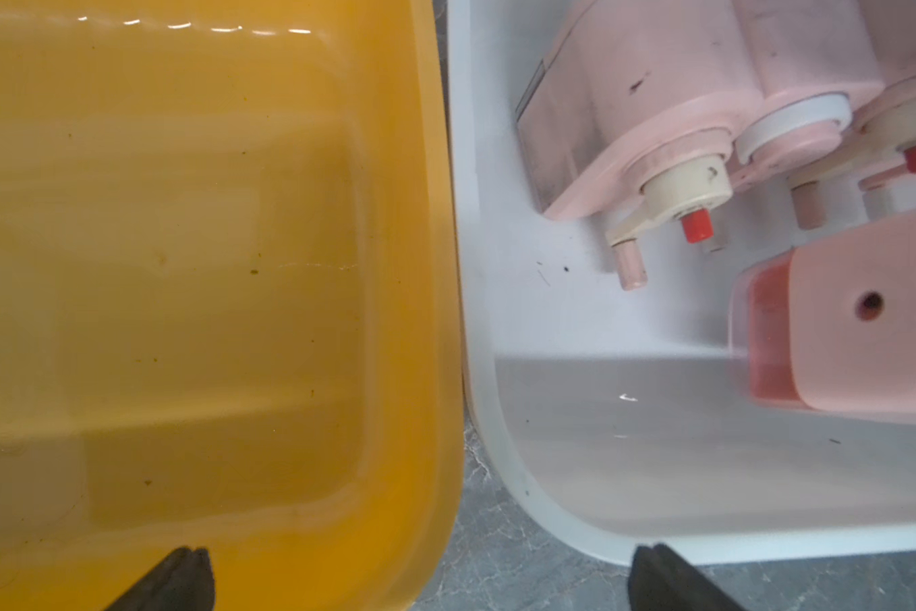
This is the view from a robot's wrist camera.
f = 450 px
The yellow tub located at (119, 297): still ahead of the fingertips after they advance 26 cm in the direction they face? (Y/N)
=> N
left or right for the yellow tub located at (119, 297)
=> left
